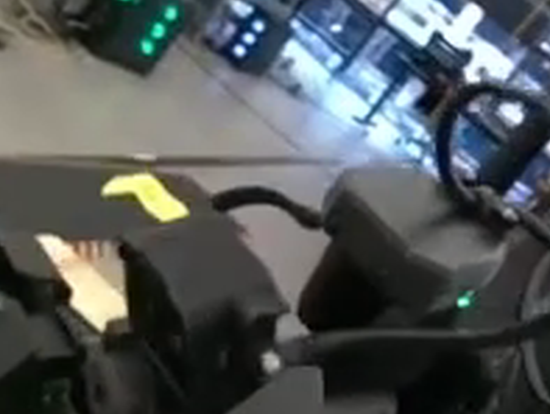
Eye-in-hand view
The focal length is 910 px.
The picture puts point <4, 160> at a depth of 291.0cm.
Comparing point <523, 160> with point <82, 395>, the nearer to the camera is point <82, 395>.
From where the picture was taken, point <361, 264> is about 32.2cm away.
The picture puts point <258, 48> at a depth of 538.3cm.
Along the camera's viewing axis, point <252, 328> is 28.7cm out.
